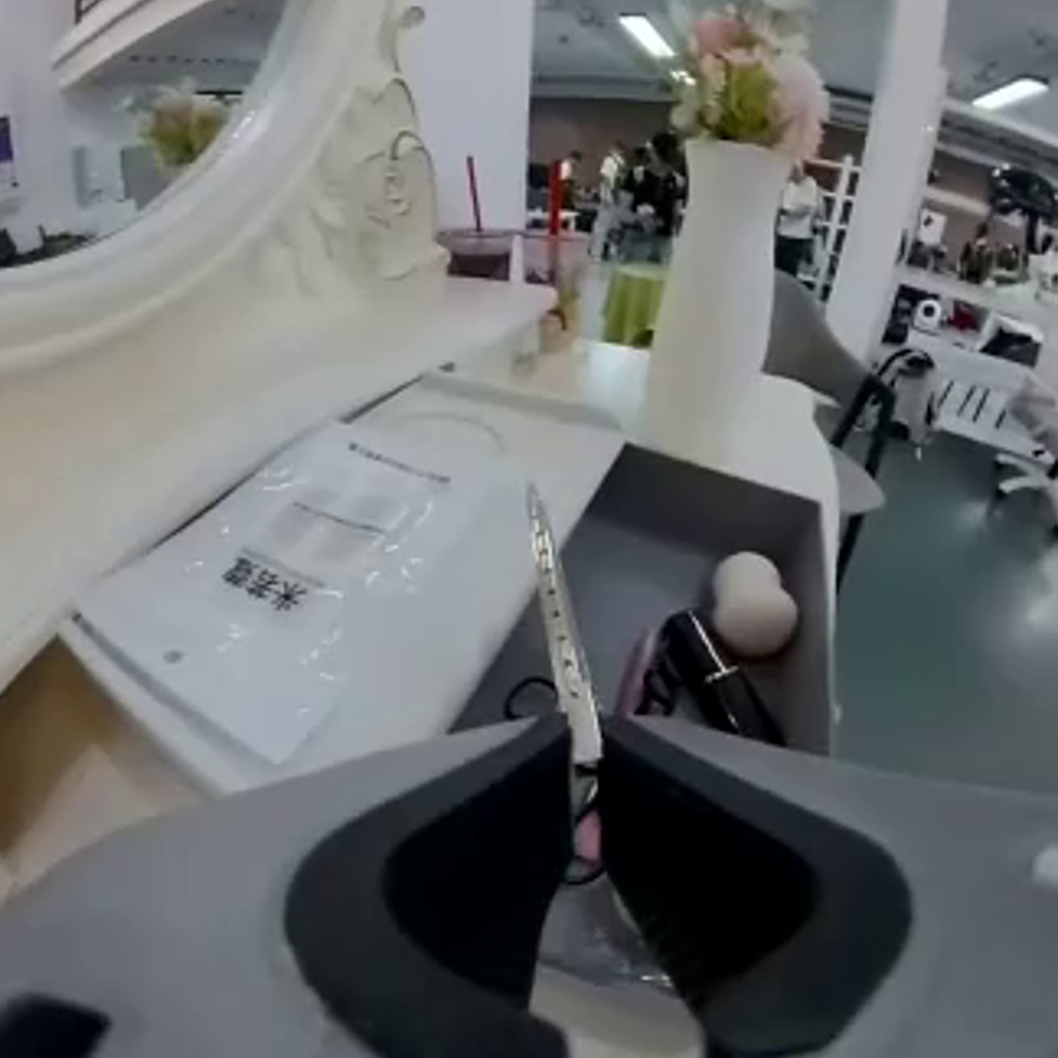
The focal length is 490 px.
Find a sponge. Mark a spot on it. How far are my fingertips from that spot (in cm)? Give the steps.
Where the fingertips would meet: at (615, 703), depth ≈ 11.0 cm
Sponge: at (752, 602), depth ≈ 22.5 cm
Forward = object depth - fingertip depth = 22.5 - 11.0 = 11.5 cm
Right of the fingertips ≈ 7.4 cm
Down from the fingertips ≈ 0.7 cm
Total distance = sqrt(forward^2 + right^2 + down^2) = sqrt(11.5^2 + 7.4^2 + 0.7^2) = 13.7 cm
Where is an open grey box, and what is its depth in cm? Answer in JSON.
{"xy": [664, 507], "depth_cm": 29.5}
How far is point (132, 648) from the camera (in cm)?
12.3
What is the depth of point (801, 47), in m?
0.228
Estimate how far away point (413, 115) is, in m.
0.378
